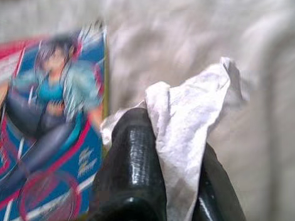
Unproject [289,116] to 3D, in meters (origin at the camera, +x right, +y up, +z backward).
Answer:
(0.100, -0.004, -0.175)

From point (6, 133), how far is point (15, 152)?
20 mm

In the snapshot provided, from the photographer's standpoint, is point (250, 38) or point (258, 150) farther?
point (250, 38)

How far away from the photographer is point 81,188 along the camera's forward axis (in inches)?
5.86

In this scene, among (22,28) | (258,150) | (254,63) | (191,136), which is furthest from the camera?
(22,28)

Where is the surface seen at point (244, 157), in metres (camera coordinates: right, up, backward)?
(0.062, -0.030, -0.160)

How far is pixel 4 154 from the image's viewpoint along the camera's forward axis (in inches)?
6.82

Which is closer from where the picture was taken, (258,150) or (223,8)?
(258,150)

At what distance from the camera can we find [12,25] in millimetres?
274

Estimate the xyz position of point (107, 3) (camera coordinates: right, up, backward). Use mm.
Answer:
(-43, 116, -276)

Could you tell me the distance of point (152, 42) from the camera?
23.2 centimetres

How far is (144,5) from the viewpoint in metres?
0.27

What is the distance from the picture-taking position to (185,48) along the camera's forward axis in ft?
0.74

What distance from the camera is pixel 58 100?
0.19 metres

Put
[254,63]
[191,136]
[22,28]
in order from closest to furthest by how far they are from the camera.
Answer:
[191,136], [254,63], [22,28]

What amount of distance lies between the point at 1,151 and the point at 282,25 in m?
0.25

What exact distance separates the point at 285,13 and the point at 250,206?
0.602 feet

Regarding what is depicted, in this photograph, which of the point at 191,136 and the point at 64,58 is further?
the point at 64,58

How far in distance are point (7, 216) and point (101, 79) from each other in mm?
112

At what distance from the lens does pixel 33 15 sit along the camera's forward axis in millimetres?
279

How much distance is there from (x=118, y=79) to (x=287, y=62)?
13.7 cm

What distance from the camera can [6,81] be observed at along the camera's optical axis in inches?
8.49

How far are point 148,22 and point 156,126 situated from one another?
0.20 meters
